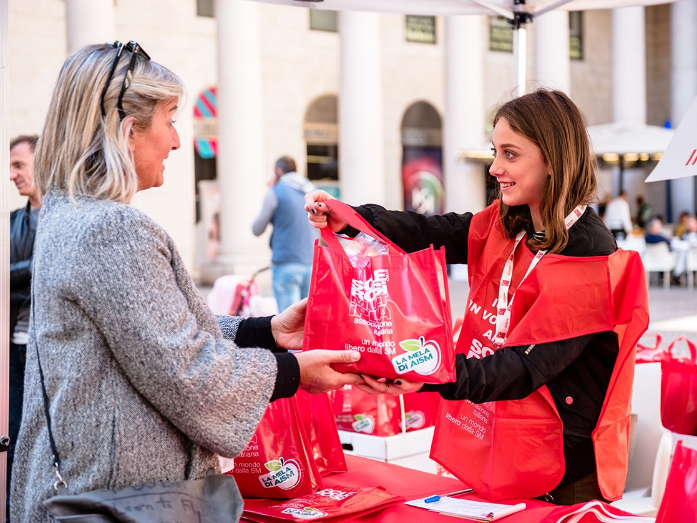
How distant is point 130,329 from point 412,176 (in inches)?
866

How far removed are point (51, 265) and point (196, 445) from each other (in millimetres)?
482

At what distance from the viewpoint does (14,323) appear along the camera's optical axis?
4.01m

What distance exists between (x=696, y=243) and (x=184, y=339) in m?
16.4

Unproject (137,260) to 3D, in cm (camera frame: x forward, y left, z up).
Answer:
(164, 42, 0)

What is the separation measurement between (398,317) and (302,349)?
0.34 metres

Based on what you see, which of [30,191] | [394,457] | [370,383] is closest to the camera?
[370,383]

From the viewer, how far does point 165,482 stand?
1681 millimetres

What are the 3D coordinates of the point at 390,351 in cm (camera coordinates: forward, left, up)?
(195, -10, -21)

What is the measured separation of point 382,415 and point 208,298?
5.65 m

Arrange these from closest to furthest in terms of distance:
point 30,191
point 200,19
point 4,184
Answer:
point 4,184 < point 30,191 < point 200,19

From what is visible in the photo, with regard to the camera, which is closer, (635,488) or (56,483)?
(56,483)

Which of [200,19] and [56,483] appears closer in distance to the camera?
[56,483]

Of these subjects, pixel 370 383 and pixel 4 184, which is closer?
pixel 370 383

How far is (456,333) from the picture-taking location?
3.92m

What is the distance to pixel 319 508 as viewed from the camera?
221 cm

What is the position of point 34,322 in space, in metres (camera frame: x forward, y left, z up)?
(1.76, 0.67, -0.13)

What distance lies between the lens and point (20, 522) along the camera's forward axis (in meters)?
1.78

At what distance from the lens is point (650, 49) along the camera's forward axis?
27.8 metres

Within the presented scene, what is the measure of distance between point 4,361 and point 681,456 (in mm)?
1937

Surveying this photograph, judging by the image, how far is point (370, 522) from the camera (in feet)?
7.14

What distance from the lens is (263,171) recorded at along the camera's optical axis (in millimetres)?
20507

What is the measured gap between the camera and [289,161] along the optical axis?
8779 mm
